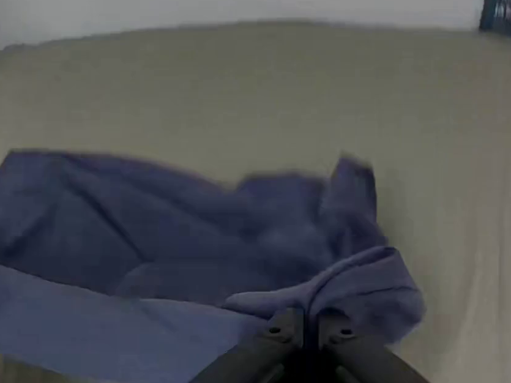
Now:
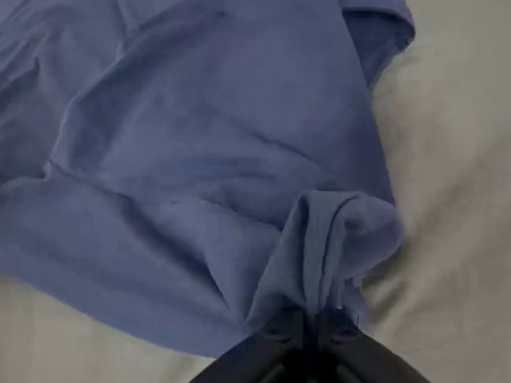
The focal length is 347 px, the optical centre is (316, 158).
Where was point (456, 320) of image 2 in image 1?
out of view
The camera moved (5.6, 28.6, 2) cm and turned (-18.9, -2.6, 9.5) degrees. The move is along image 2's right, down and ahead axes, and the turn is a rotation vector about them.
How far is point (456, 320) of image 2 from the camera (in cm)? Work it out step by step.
Same point in image 1: out of view, so can't triangulate
Depth by eye ≈ 14.3 cm
